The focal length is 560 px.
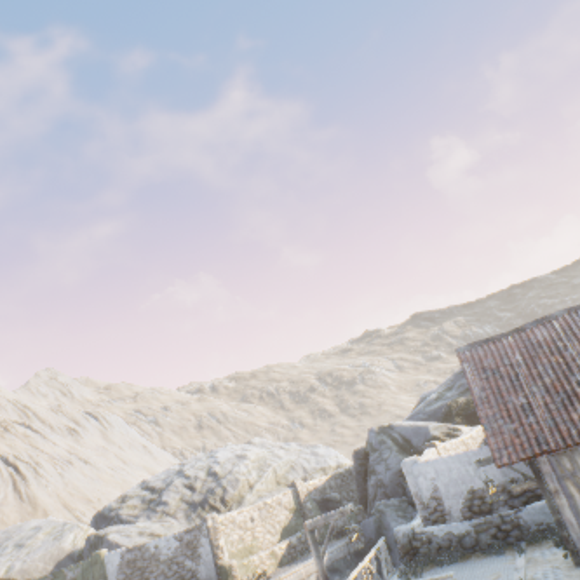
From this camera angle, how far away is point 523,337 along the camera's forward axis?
17126mm

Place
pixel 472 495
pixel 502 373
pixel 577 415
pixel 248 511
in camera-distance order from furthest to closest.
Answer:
pixel 248 511
pixel 472 495
pixel 502 373
pixel 577 415

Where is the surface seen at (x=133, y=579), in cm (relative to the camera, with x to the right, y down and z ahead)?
(-769, 1361, 2864)

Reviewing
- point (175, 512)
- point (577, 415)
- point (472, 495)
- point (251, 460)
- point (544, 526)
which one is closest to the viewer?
point (577, 415)

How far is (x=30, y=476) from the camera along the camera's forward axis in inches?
2423

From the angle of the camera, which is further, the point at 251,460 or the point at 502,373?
the point at 251,460

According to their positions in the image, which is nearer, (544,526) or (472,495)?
(544,526)

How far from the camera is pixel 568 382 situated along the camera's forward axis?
15.3m

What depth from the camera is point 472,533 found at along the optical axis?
66.8 ft

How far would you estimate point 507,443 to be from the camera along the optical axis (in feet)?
48.5

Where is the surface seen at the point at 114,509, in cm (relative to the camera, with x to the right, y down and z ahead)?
(-1180, 1410, 3860)

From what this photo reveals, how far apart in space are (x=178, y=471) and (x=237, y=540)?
13853 millimetres

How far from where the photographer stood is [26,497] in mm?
58407

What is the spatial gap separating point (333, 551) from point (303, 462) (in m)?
13.5

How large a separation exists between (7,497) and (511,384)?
5668 cm

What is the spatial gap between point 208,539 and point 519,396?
18.4 meters

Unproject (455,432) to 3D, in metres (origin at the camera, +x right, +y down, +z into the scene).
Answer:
(8.68, 7.24, 31.43)

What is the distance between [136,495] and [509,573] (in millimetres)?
29079

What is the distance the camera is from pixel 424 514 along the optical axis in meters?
21.7

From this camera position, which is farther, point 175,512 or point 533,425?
point 175,512

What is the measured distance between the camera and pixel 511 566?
17556 millimetres

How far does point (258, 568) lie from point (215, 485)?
10006 mm

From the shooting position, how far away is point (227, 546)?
94.1 feet
